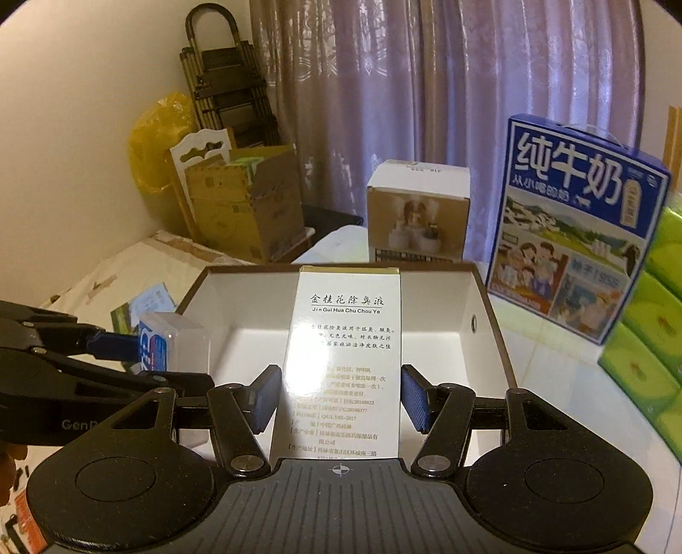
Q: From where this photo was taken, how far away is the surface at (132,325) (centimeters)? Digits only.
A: 72.1
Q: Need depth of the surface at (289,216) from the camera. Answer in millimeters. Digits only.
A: 1227
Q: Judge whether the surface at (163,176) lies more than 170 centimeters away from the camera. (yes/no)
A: No
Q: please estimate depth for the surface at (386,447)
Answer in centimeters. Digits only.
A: 11.4
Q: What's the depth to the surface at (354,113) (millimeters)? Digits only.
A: 1364
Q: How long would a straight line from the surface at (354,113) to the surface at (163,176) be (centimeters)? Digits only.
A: 94.6
